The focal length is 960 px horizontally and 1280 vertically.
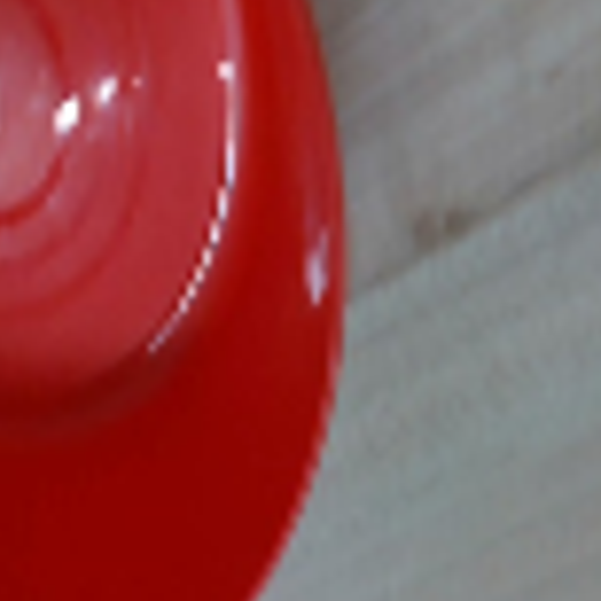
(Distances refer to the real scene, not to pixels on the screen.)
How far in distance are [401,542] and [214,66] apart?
0.256 feet

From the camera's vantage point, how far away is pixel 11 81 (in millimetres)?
154

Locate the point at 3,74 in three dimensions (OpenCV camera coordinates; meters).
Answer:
(-0.046, -0.026, 0.153)

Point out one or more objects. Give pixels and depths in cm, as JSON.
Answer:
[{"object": "bowl", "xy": [27, 292], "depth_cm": 16.2}]

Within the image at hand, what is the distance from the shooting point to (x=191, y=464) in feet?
0.50

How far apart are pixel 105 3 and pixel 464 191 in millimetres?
62

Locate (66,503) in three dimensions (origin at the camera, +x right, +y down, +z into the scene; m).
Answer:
(-0.039, 0.025, 0.159)

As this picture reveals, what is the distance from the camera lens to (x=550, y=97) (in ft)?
0.52

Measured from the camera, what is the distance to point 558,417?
0.18m

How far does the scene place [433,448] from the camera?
179 millimetres

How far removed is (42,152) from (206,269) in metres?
0.03

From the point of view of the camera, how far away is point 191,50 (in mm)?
152

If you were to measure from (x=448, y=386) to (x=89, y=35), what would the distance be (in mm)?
77

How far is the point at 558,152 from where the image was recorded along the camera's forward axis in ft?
0.53

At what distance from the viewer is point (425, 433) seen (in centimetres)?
17.8
